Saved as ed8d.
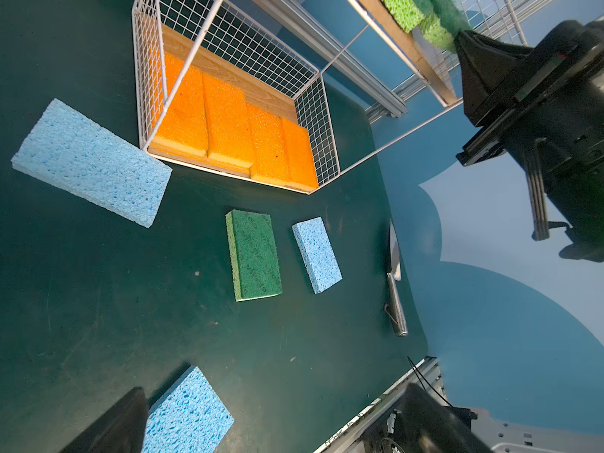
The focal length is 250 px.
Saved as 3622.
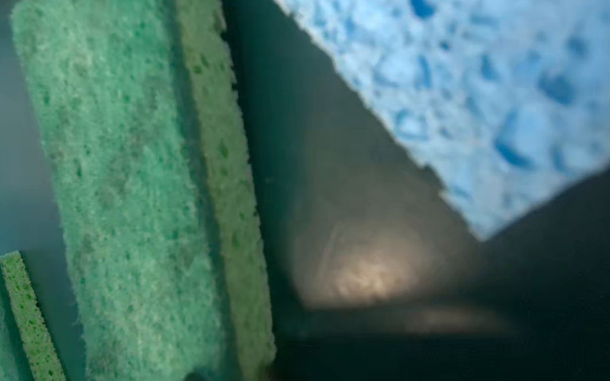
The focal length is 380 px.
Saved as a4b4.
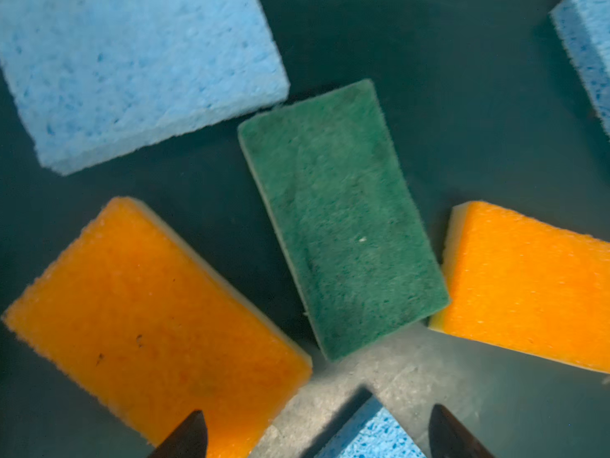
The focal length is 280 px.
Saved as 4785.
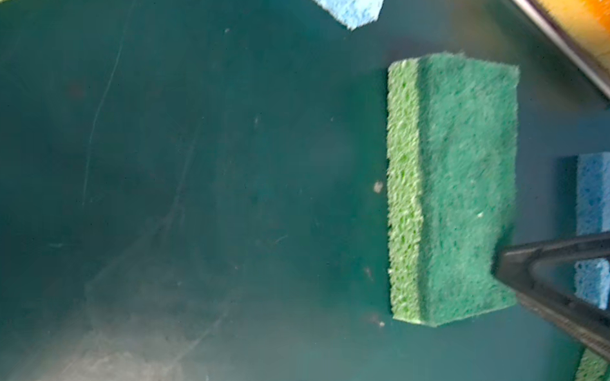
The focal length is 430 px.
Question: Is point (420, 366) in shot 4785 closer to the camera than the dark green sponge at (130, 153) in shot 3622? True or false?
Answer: False.

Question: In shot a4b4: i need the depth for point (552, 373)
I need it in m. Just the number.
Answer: 0.161

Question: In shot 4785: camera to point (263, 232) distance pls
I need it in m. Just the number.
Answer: 0.178

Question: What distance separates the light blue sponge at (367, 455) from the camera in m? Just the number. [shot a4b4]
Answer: 0.130

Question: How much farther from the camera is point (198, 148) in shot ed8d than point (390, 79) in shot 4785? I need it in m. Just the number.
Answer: 0.083

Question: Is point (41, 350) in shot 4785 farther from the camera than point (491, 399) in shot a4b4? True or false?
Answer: False.

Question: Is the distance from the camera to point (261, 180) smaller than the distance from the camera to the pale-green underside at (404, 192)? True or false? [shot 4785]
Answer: True.

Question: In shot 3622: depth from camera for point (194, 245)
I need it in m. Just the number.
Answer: 0.078

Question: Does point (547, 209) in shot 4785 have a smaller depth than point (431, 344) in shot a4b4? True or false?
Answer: False.

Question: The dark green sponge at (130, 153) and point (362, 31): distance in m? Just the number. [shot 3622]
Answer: 0.056

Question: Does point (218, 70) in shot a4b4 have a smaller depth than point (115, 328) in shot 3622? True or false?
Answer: False.

